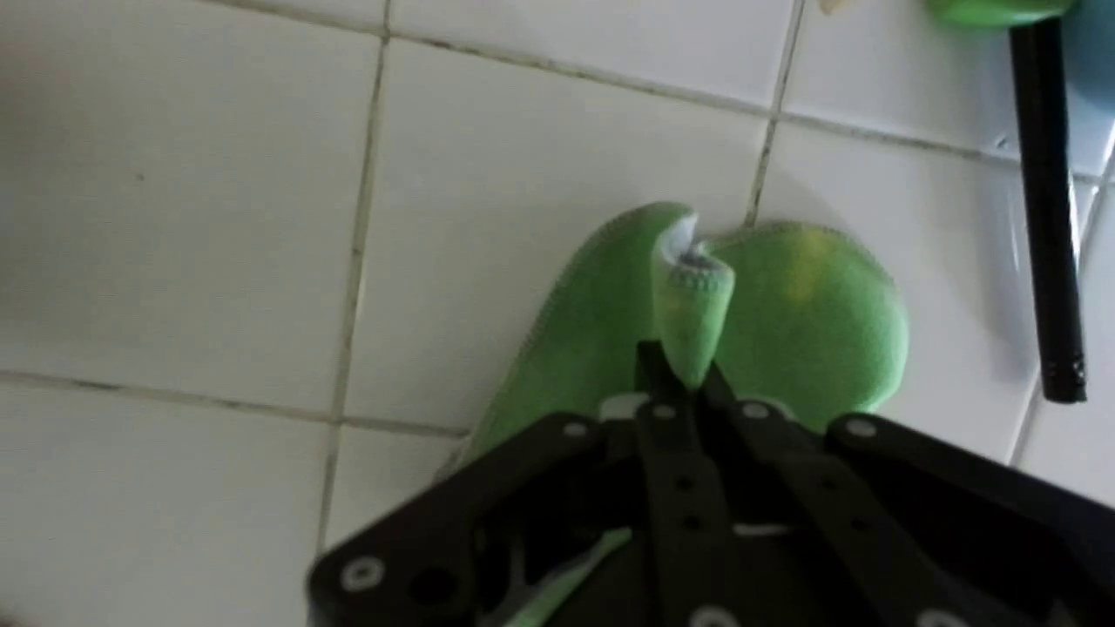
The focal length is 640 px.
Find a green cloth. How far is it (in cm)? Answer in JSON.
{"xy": [807, 330], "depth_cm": 18.4}
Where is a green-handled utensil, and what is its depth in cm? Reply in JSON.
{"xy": [1044, 210], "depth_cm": 18.6}
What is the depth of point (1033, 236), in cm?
19.0
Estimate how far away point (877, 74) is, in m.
0.19
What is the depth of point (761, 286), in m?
0.18
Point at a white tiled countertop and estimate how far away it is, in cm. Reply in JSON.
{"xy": [218, 226], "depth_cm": 17.7}
